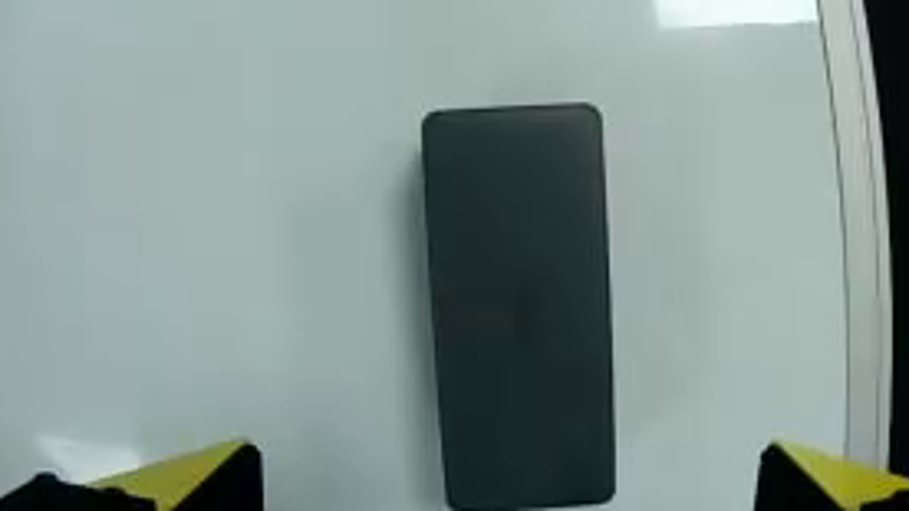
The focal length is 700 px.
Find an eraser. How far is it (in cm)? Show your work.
Position in the image: (515, 298)
Endpoints: (510, 106), (528, 508)
Apparent size = sqrt((528 - 510)^2 + (508 - 106)^2) = 402 px
Real size: about 10.8 cm
Depth = focal length * real size / apparent size = 700 * 10.8 / 402 = 18.8 cm
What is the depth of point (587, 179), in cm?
17.8
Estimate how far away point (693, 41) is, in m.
0.213
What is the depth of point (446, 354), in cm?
17.7
